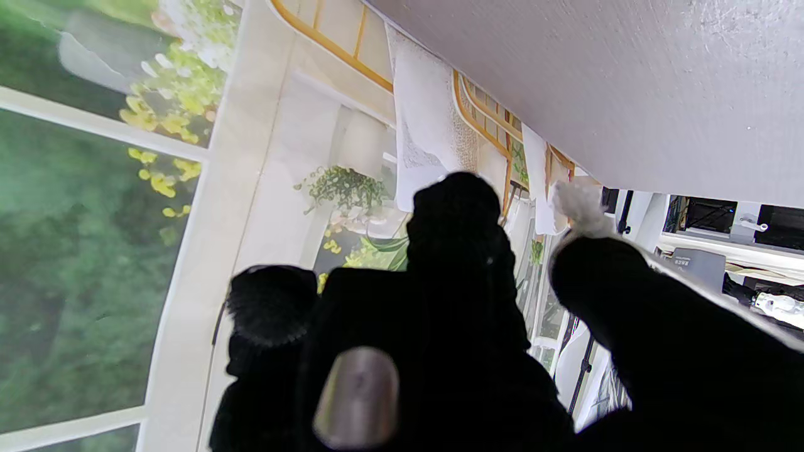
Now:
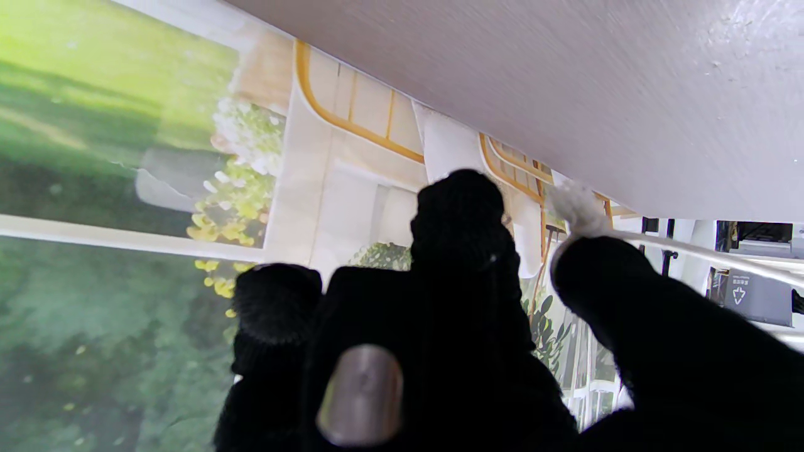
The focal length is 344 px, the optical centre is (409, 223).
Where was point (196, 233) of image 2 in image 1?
[131, 118]
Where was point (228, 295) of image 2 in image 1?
[167, 193]
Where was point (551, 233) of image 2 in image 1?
[515, 190]
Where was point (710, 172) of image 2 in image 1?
[669, 136]
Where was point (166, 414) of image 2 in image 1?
[92, 307]
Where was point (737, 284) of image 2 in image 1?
[679, 264]
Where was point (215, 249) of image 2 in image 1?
[153, 140]
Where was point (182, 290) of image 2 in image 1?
[112, 177]
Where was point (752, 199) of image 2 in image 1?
[703, 171]
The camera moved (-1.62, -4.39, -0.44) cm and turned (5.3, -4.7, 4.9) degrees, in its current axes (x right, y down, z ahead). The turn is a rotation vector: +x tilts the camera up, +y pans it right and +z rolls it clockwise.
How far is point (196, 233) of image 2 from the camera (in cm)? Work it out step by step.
In image 1: (131, 118)
Lens distortion: small
Corrected for the turn = (131, 118) rotated by (-5.3, 4.7, -4.9) degrees = (174, 178)
Disparity in y = 178 - 233 = -55 px
Pixels from centre = 178 - 223 = -45 px
Depth = (focal length * move down - pixels from centre * move ahead) / disparity = (344 * (-4.39) - (-45) * (-0.44)) / (-55) = (-1510.16 - 19.8) / (-55) = -1529.96 / (-55) = 27.8 cm
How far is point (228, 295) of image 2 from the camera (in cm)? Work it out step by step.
In image 1: (167, 193)
Lens distortion: small
Corrected for the turn = (167, 193) rotated by (-5.3, 4.7, -4.9) degrees = (207, 244)
Disparity in y = 244 - 295 = -51 px
Pixels from centre = 244 - 223 = 21 px
Depth = (focal length * move down - pixels from centre * move ahead) / disparity = (344 * (-4.39) - 21 * (-0.44)) / (-51) = (-1510.16 - (-9.24)) / (-51) = -1500.92 / (-51) = 29.4 cm
